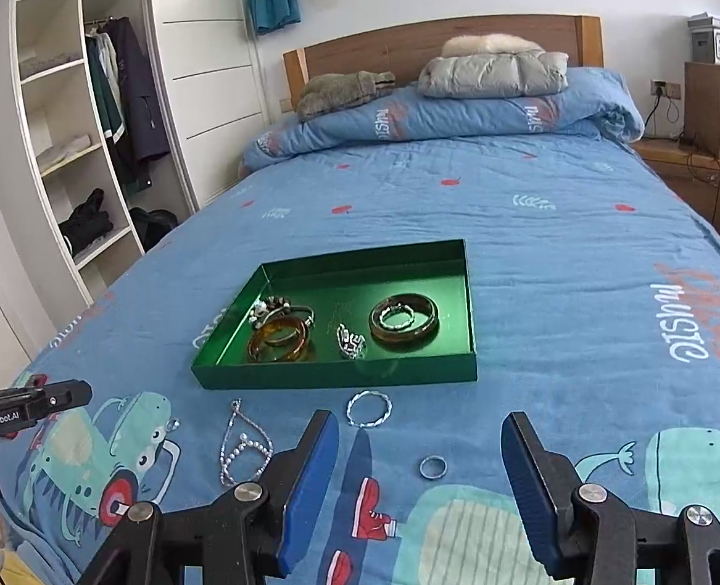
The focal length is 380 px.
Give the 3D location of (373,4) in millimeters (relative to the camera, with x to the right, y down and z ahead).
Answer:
(0, -1433, 1492)

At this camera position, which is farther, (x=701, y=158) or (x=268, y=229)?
(x=701, y=158)

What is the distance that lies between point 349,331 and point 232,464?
0.586 ft

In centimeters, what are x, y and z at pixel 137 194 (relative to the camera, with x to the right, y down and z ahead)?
(-112.0, -49.6, 161.4)

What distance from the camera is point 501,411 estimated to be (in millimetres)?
285

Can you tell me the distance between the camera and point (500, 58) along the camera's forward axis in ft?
3.665

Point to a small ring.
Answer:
(433, 467)

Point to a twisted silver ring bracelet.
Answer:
(369, 410)

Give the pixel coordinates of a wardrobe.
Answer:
(84, 134)

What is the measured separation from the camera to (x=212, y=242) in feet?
2.722

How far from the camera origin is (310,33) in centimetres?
167.0

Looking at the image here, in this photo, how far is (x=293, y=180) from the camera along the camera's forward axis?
114.6 centimetres

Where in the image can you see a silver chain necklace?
(242, 448)

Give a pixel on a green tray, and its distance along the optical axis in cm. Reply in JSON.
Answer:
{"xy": [350, 377], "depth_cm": 34.1}

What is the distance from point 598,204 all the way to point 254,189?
993mm

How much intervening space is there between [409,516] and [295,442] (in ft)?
0.401

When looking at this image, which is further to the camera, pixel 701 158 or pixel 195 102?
pixel 195 102

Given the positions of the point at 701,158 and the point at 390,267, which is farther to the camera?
the point at 701,158

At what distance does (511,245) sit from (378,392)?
318mm

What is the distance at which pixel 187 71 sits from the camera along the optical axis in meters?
1.421

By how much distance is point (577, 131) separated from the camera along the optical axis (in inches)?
43.13

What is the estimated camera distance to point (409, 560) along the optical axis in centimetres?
20.7
